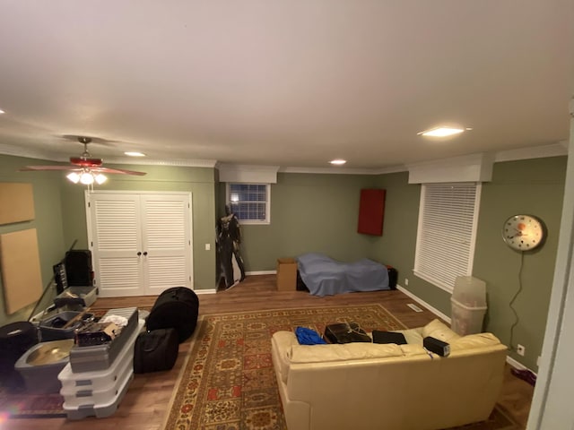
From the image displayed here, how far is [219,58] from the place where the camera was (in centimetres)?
102

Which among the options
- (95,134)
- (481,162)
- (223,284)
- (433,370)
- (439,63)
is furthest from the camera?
(223,284)

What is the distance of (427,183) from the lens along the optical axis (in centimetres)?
438

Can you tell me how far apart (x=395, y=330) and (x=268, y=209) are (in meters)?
3.65

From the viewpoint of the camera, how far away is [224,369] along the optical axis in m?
2.89

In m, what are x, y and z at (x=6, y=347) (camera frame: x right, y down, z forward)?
(-3.04, 1.44, 2.65)

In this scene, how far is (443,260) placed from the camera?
4184mm

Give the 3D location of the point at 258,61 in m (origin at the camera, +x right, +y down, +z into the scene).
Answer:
(-0.12, -0.65, 1.04)

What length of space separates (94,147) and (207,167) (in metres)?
1.73

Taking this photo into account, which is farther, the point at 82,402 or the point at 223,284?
the point at 223,284

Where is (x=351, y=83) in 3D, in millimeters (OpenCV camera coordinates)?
(323, -662, 1230)

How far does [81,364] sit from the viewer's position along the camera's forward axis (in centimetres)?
231

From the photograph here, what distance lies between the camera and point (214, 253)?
4941 mm

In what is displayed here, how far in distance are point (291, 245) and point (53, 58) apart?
546 centimetres

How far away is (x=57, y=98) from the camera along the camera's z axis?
1.52 meters

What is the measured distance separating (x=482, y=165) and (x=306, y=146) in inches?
94.0

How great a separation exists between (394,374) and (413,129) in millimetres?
2039

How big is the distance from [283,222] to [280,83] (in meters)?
4.93

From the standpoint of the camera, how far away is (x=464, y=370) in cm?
206

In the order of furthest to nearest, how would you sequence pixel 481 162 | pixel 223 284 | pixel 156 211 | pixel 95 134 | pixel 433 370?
pixel 223 284
pixel 156 211
pixel 481 162
pixel 95 134
pixel 433 370

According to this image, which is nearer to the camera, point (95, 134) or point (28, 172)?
point (95, 134)

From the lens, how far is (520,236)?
2.93m

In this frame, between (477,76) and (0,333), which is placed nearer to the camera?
(477,76)
